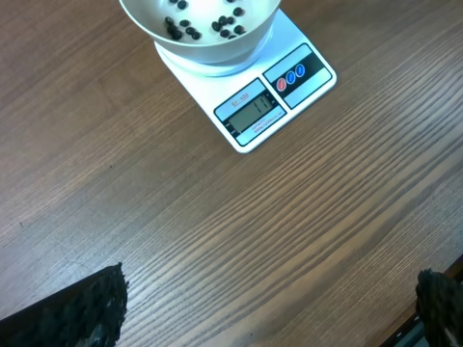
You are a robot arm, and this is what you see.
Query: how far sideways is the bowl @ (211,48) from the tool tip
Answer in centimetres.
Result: left: 6.2
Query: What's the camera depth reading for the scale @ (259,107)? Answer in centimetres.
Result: 36.2
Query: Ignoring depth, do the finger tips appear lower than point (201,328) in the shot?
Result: no
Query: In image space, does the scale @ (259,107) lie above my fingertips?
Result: yes
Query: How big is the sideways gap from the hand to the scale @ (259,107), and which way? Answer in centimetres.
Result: left: 2.2
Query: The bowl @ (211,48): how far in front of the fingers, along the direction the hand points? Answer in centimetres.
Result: 23.8
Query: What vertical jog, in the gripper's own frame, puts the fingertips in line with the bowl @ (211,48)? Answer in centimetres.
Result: up: 5.0
